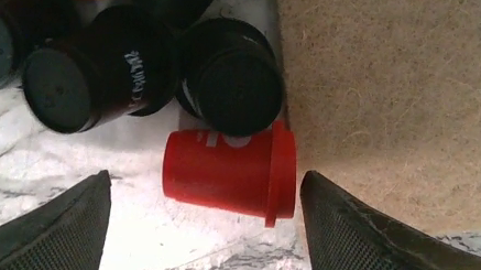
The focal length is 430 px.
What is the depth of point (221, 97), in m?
0.117
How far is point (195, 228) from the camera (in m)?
0.177
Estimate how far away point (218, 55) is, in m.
0.114
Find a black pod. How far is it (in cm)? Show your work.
Location: (104, 73)
Opposite edges: (23, 87), (174, 49)
Size in the image = √((174 − 23)² + (87 − 49)²) = 156 px
Physical size ≈ 4.6 cm
Depth = focal length × physical size ÷ size in the image = 430 × 4.6 ÷ 156 = 12.7 cm
